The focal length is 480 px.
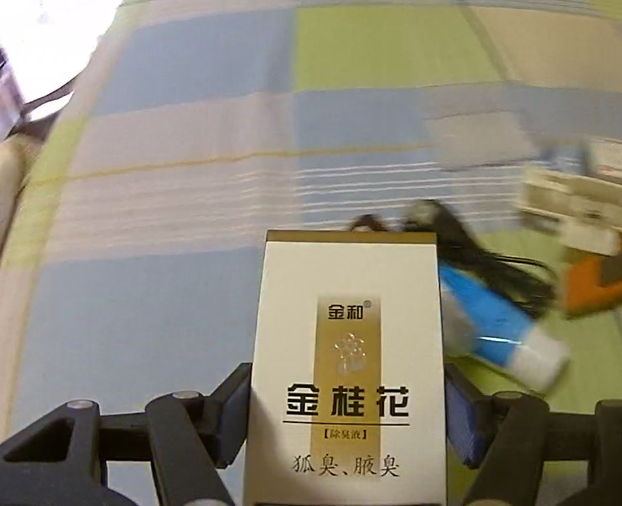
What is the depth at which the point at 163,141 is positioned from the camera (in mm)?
339

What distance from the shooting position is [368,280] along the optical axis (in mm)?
149

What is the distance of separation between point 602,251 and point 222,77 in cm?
31.3

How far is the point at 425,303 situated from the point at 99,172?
0.27m

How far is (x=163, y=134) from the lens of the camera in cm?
34.4

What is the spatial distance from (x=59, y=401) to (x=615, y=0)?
26.99 inches

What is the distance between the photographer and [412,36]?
1.327 ft

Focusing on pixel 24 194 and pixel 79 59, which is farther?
pixel 79 59

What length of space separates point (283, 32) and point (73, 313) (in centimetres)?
30.7

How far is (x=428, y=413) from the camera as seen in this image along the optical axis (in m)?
0.13

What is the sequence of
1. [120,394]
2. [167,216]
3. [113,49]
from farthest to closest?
[113,49], [167,216], [120,394]

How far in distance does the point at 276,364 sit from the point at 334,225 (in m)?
0.16

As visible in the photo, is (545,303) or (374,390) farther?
(545,303)

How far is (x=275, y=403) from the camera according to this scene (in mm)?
133

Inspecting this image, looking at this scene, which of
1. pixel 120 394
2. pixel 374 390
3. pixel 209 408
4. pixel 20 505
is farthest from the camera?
pixel 120 394

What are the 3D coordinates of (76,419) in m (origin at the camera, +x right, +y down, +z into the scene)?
(-0.047, 0.033, 0.085)

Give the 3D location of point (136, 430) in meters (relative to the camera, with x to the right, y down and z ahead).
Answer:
(-0.037, 0.037, 0.092)

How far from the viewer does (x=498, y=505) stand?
0.06m

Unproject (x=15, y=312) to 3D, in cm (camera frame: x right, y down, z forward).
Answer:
(-18.8, 3.6, 26.4)

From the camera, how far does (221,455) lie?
106 millimetres

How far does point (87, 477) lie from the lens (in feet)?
0.22

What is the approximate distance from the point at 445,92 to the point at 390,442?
0.986ft

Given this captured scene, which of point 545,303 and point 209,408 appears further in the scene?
point 545,303
